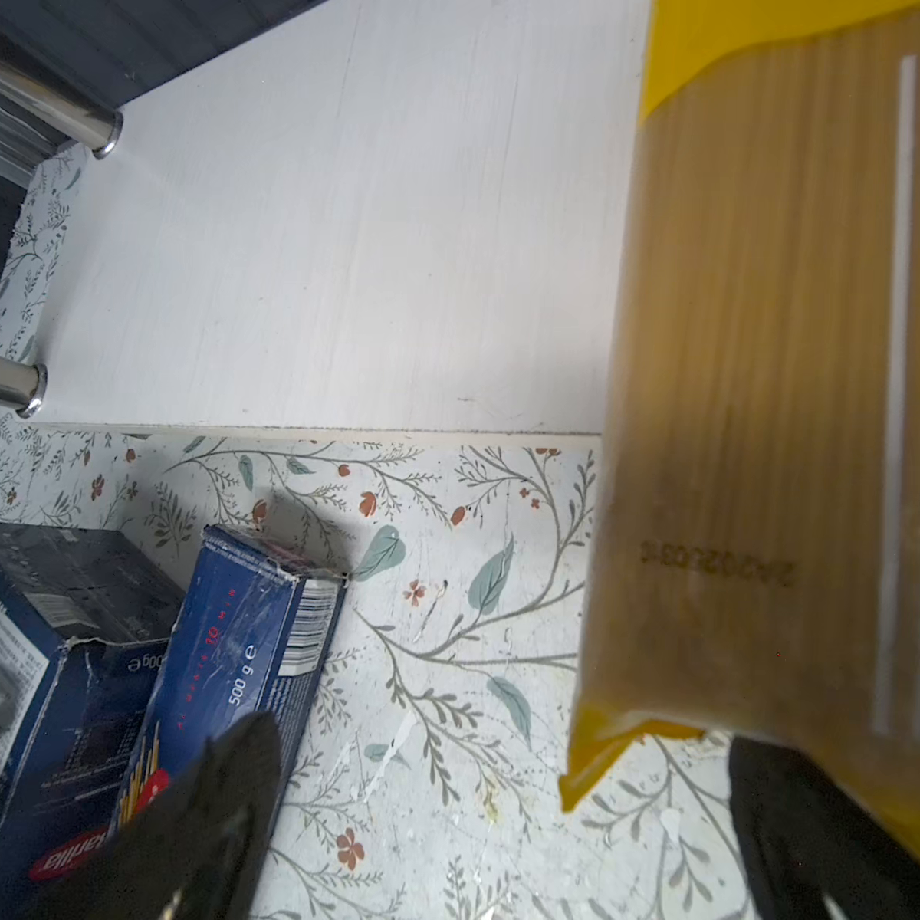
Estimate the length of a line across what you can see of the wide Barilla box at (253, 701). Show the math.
Physical size ≈ 6.8 cm
Edges: (162, 672), (307, 718)
Size in pixels = √((307 − 162)² + (718 − 672)²) = 152 px
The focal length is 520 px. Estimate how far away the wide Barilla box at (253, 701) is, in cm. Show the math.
Depth = focal length × physical size ÷ size in pixels = 520 × 6.8 ÷ 152 = 23.3 cm
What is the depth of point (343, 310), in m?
0.195
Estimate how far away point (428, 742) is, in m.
0.212
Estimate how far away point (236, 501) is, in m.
0.299
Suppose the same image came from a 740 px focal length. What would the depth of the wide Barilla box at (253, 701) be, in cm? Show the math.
Depth = focal length × physical size ÷ size in pixels = 740 × 6.8 ÷ 152 = 33.1 cm
